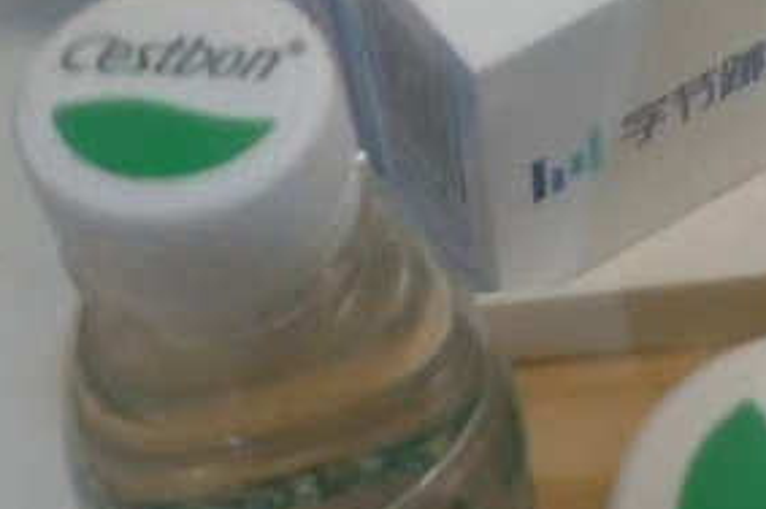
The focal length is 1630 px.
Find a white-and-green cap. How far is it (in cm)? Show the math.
Pixel: (185, 120)
Edges: (43, 207), (344, 107)
Apparent span = √((344 - 43)² + (207 - 107)²) = 317 px
Physical span ≈ 3.0 cm
Distance = focal length · physical span / apparent span = 1630 · 3.0 / 317 = 15.4 cm
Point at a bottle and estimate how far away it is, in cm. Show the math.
Pixel: (299, 437)
Edges: (81, 506), (459, 295)
Apparent span = √((459 - 81)² + (506 - 295)²) = 433 px
Physical span ≈ 5.3 cm
Distance = focal length · physical span / apparent span = 1630 · 5.3 / 433 = 20.0 cm
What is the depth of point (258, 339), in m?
0.170
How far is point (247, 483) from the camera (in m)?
0.185
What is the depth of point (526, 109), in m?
0.323
